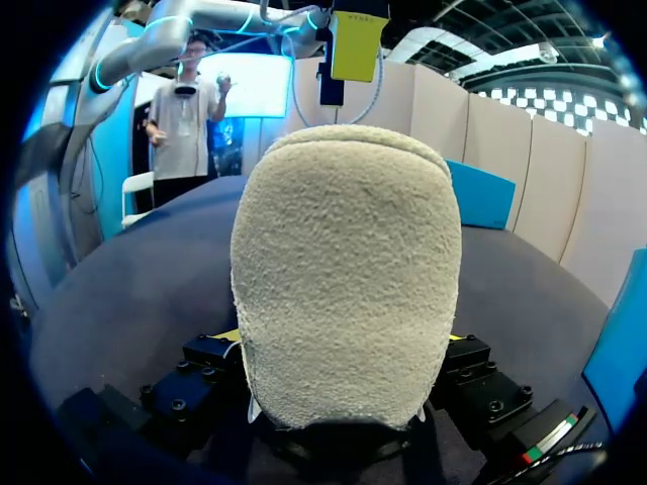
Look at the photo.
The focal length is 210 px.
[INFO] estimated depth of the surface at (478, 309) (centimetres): 18
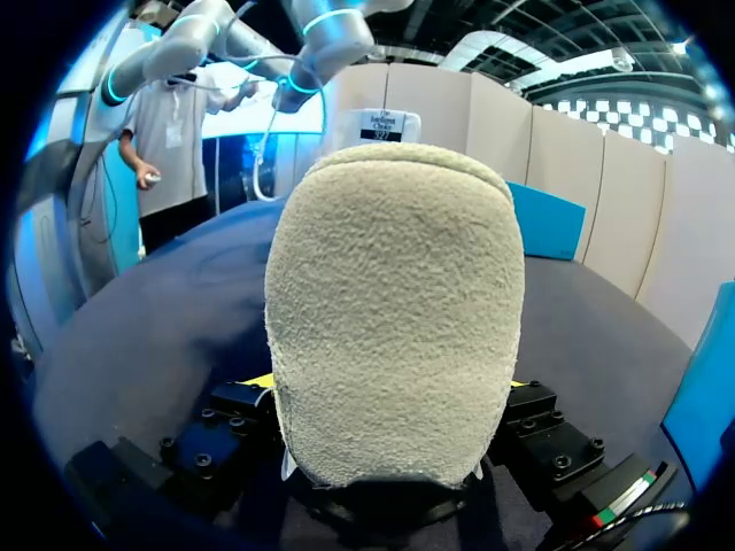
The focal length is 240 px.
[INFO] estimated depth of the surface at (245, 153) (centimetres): 163
